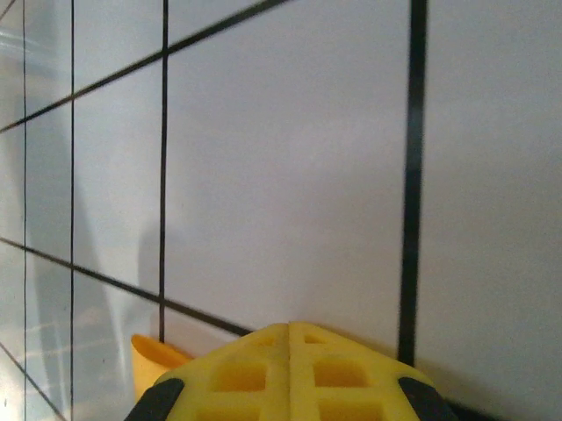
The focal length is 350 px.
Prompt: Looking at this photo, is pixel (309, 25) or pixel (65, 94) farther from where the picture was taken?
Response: pixel (65, 94)

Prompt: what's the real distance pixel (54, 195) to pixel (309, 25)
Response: roughly 0.208 meters

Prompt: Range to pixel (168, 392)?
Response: roughly 0.060 meters

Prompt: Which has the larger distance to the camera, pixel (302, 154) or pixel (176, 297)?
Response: pixel (176, 297)

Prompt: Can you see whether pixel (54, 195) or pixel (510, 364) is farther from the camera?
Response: pixel (54, 195)

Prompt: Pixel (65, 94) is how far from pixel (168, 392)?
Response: roughly 0.213 meters

